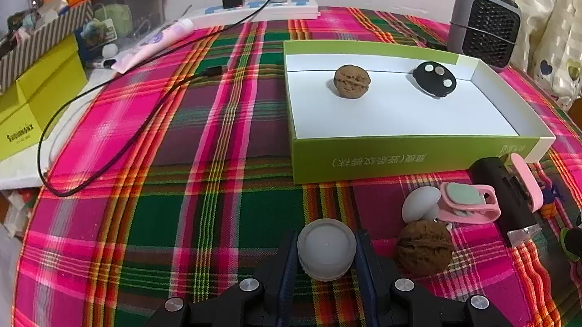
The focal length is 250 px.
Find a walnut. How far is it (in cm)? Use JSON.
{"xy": [352, 81], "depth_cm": 19.5}
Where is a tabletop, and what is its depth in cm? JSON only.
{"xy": [183, 181], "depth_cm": 14.6}
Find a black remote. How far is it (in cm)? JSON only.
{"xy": [433, 77], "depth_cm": 22.3}
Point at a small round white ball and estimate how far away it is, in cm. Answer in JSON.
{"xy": [326, 249], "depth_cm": 10.8}
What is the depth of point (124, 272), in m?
0.101
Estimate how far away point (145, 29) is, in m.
0.352
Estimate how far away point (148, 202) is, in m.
0.133
